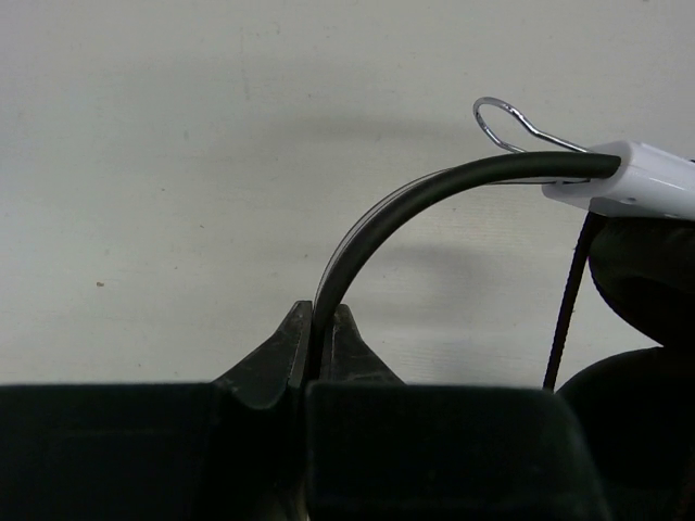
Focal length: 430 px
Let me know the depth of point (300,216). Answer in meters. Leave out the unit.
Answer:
0.369
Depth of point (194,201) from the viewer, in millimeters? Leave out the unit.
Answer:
374
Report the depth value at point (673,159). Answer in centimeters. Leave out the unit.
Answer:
12.0
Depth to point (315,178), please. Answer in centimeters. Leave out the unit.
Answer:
36.8
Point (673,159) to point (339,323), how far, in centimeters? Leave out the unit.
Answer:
10.6
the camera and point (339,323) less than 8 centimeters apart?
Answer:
no
